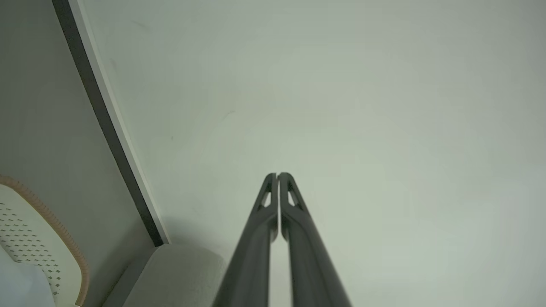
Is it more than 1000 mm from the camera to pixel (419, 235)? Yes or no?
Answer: no
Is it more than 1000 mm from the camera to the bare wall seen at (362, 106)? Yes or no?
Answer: no
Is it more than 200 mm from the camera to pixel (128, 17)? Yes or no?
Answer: yes
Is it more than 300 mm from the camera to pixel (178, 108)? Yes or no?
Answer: yes
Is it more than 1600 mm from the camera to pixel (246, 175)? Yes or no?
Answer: no
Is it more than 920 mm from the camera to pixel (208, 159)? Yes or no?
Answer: no
